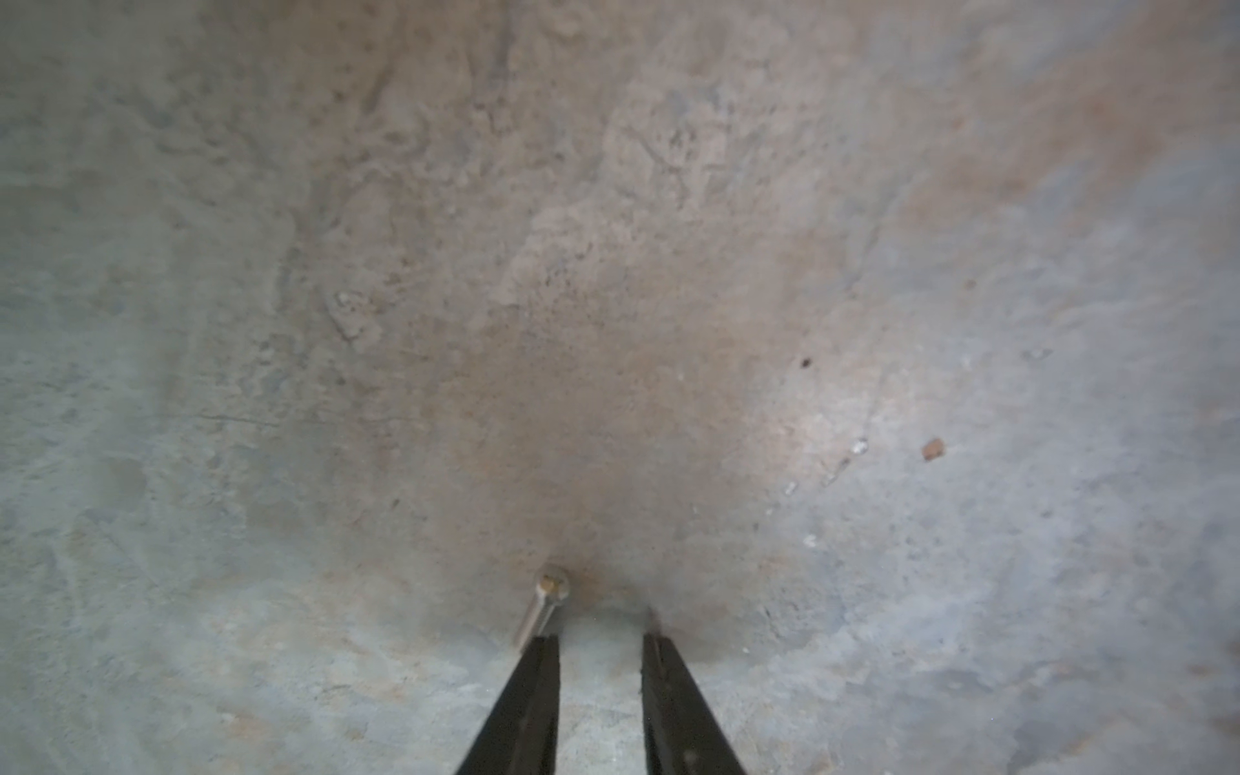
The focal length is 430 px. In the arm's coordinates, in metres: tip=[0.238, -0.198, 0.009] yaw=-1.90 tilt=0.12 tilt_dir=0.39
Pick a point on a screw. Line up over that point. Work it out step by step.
Screw: at (553, 579)
Where the gripper would land: (606, 645)
Offset right in the image: about -0.011 m
Offset up in the image: about 0.016 m
Image right, in the arm's axes = (cos(yaw), sin(yaw)) = (cos(-1.90), sin(-1.90)) = (-0.323, -0.946)
Image up, in the arm's axes = (-sin(yaw), cos(yaw)) = (0.946, -0.323)
Move = offset right * image right + offset up * image up = -0.011 * (-0.323, -0.946) + 0.016 * (0.946, -0.323) = (0.019, 0.005) m
Goal = tip + move = (0.238, -0.198) + (0.019, 0.005) = (0.257, -0.193) m
Length of the move = sqrt(0.019^2 + 0.005^2) = 0.01965 m
Lined up to begin with (within 0.02 m)? 0.01965 < 0.02, so yes
